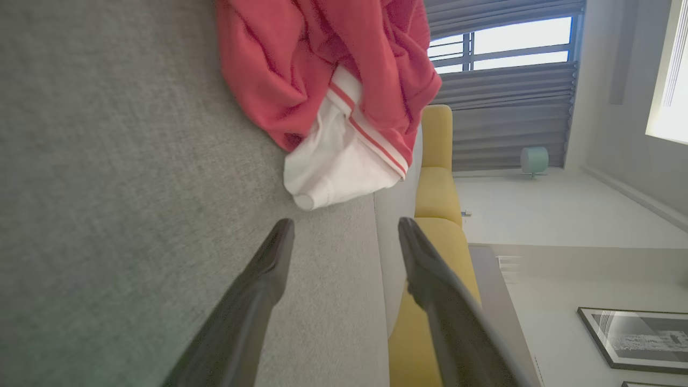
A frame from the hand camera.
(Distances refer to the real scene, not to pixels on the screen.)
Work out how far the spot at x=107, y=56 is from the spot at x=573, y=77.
My estimate is 4.21 meters.
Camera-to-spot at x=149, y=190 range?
Estimated at 0.09 meters.
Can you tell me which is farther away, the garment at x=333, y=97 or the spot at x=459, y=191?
Looks like the spot at x=459, y=191.
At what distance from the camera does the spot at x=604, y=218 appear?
It's about 2.05 meters away.
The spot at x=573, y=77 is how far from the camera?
It's about 2.93 meters away.
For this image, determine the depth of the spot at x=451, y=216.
The spot at x=451, y=216 sits about 1.78 meters away.
